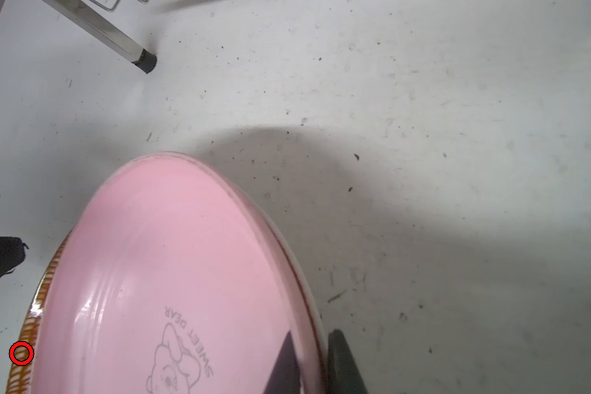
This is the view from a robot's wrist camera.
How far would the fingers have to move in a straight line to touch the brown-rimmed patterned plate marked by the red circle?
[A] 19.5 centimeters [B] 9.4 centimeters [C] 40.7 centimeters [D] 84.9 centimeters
A
